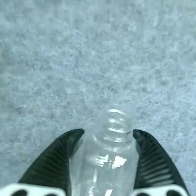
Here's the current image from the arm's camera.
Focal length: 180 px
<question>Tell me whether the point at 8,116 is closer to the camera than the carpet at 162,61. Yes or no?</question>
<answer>No.</answer>
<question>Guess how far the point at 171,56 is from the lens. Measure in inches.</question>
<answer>5.6 inches.</answer>
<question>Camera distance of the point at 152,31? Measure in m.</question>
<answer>0.137 meters.</answer>
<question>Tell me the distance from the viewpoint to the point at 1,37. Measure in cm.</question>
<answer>14.5 centimeters.</answer>
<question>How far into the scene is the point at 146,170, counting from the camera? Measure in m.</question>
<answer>0.086 meters.</answer>
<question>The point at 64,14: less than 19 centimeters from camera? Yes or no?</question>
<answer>Yes.</answer>
